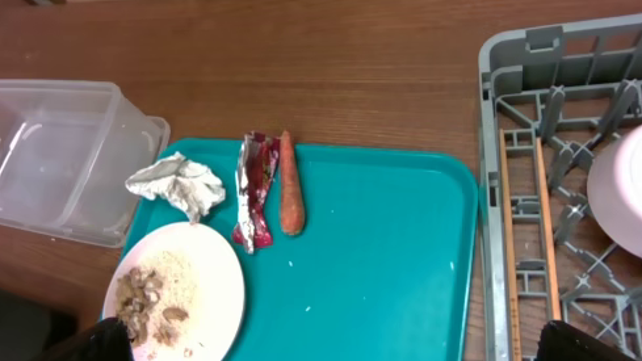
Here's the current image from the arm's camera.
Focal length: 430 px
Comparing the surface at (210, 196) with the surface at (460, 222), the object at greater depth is the surface at (210, 196).
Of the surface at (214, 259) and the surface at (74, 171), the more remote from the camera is the surface at (74, 171).
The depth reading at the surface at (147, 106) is 0.646 m.
